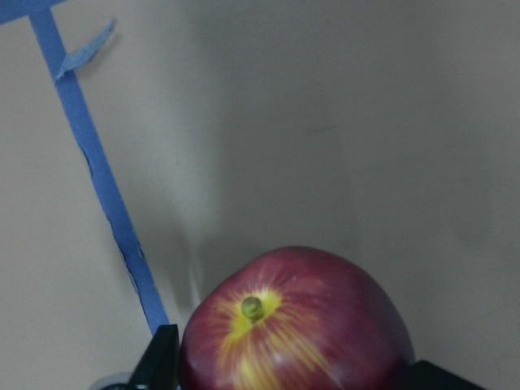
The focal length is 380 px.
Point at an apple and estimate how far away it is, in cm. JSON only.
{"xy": [301, 320], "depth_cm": 11.4}
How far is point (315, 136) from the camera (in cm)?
15.5
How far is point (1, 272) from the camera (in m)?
0.16
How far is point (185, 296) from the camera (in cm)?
16.6
